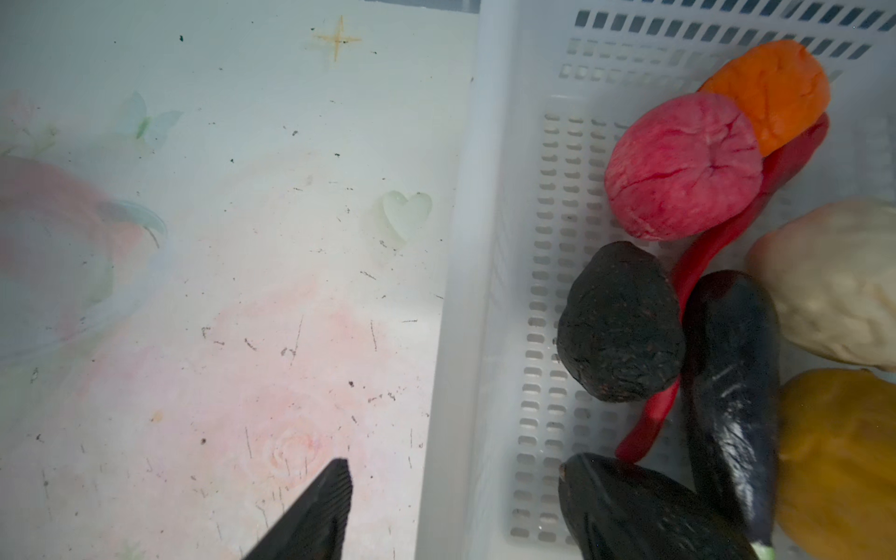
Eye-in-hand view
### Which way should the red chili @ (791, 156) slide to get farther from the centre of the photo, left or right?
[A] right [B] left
A

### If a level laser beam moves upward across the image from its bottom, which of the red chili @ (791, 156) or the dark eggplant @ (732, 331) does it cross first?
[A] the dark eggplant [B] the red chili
A

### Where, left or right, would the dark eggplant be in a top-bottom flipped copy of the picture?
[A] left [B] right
B

